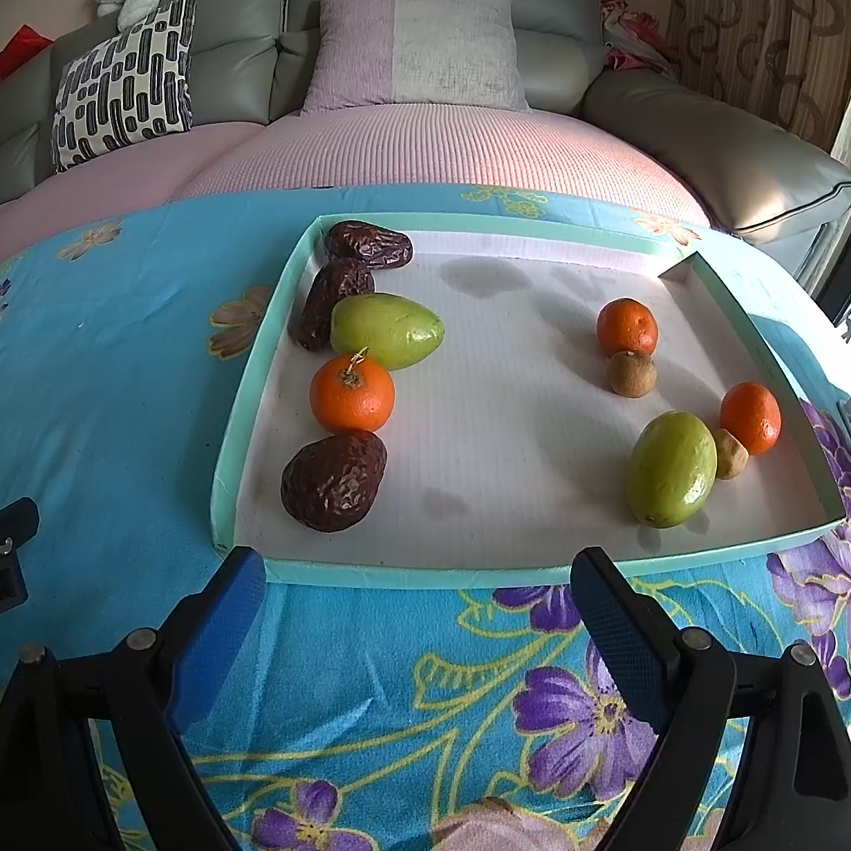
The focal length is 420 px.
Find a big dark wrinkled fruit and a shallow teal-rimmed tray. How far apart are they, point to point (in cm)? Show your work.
Big dark wrinkled fruit: pixel (330, 484), depth ≈ 14.2 cm
Shallow teal-rimmed tray: pixel (507, 437), depth ≈ 18.9 cm
Offset in the image plane ≈ 7.2 cm
Depth offset = 18.9 − 14.2 = 4.7 cm
Distance = √(offset in the image plane² + depth offset²) = √(7.2² + 4.7²) = 8.6 cm
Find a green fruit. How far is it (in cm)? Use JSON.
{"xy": [672, 464], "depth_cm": 14.3}
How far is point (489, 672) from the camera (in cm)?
13.2
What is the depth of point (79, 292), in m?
0.271
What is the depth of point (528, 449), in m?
0.185
